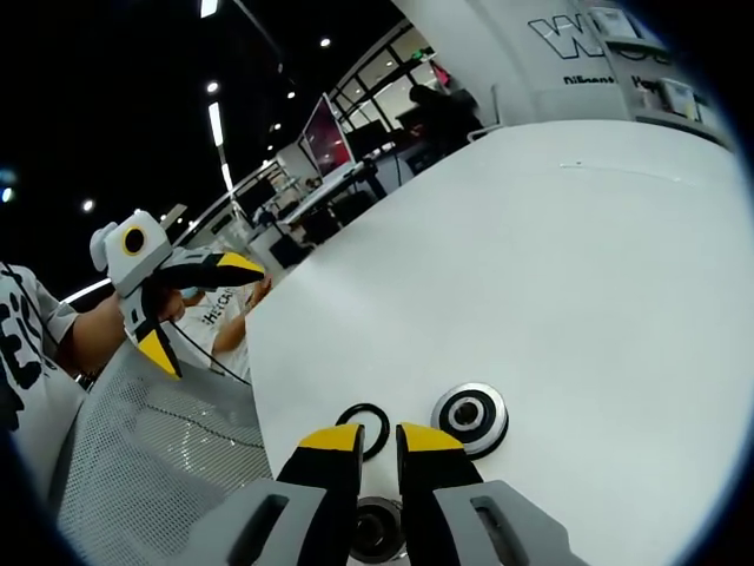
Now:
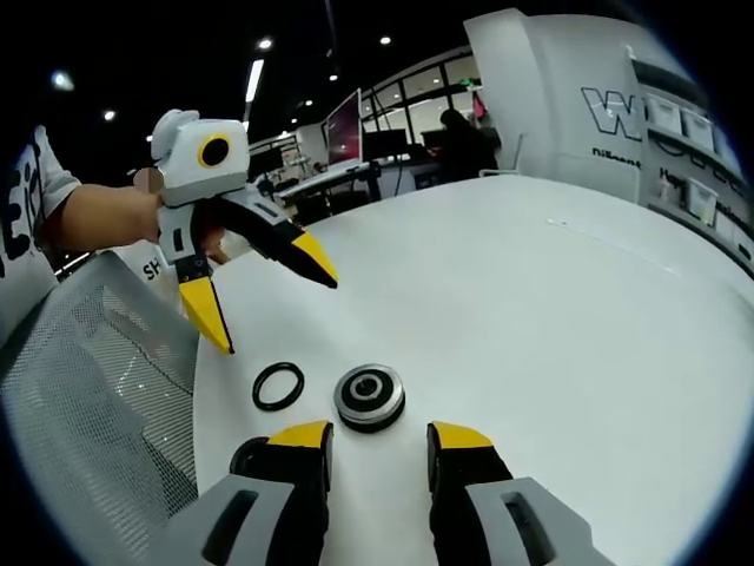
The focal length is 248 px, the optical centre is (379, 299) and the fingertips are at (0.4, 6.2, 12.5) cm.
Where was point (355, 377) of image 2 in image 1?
[451, 404]
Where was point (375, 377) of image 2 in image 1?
[473, 401]
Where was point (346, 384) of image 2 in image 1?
[443, 415]
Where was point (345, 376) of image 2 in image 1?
[439, 405]
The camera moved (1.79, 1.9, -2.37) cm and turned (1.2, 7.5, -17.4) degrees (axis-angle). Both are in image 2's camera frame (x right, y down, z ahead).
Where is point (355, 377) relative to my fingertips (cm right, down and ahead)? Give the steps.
Match in image 1: (451, 404)
Lens distortion: too large to triangulate
Estimated depth ≈ 15.0 cm
Right of the camera ≈ -1.5 cm
Down from the camera ≈ 4.9 cm
Offset = (right, down, depth) - fingertips = (-1.5, 4.9, 15.0) - (0.4, 6.2, 12.5) = (-1.9, -1.3, 2.5) cm
If I closed now, would that point be between the fingertips? no
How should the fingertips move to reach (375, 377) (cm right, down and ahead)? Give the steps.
Match in image 1: (473, 401)
Lens distortion: too large to triangulate
Estimated depth ≈ 14.5 cm
Right of the camera ≈ -0.3 cm
Down from the camera ≈ 4.7 cm
Offset = (right, down, depth) - fingertips = (-0.3, 4.7, 14.5) - (0.4, 6.2, 12.5) = (-0.7, -1.5, 2.0) cm
If I closed now, would that point be between the fingertips? no
